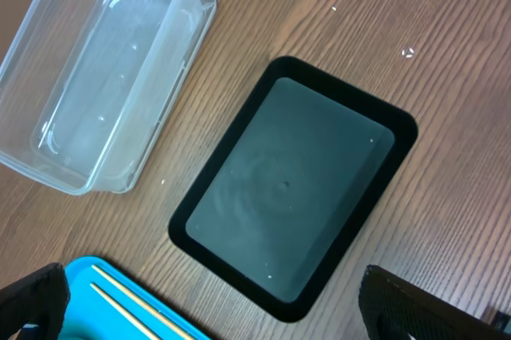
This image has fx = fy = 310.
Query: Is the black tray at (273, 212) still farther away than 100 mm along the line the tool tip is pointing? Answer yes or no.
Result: Yes
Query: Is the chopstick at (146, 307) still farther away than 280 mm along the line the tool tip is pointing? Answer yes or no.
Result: No
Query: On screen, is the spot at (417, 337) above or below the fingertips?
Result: The spot at (417, 337) appears below the fingertips in the image.
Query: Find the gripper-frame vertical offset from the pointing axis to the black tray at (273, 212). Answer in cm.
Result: The gripper should go 13.9 cm down.
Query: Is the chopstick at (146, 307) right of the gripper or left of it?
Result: Left, no doubt.
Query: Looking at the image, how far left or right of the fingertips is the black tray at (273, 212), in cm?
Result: 7.5 cm to the right, roughly.
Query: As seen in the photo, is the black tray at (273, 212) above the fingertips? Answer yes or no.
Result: Yes.
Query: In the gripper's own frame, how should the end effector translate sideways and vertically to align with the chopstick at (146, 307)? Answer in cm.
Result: Move the gripper 8.7 cm to the left and 25.8 cm down.
